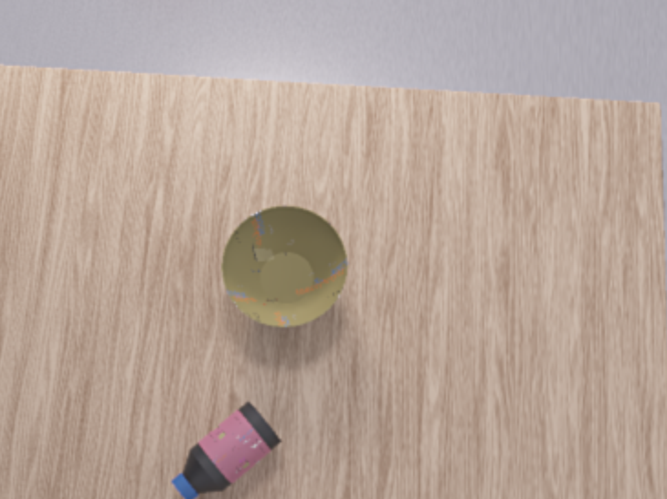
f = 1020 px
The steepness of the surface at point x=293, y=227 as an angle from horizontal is 53°.
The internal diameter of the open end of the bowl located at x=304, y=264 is 13 cm.
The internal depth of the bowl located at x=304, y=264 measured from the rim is 5 cm.
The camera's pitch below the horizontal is 73°.
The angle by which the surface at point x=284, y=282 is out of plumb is 90°.
